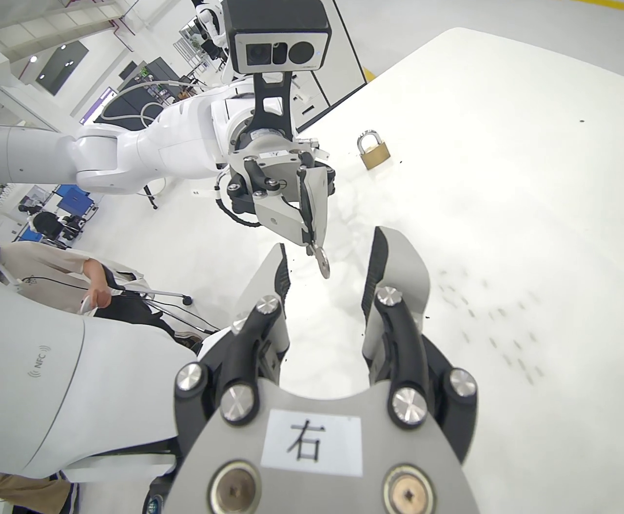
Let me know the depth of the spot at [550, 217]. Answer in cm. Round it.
22 centimetres
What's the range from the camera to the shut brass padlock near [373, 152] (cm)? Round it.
38 centimetres
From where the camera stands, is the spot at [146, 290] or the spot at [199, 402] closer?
the spot at [199, 402]
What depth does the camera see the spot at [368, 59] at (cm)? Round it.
235 centimetres
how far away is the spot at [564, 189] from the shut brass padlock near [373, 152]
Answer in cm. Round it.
25 centimetres
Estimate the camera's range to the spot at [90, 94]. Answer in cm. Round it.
451 centimetres
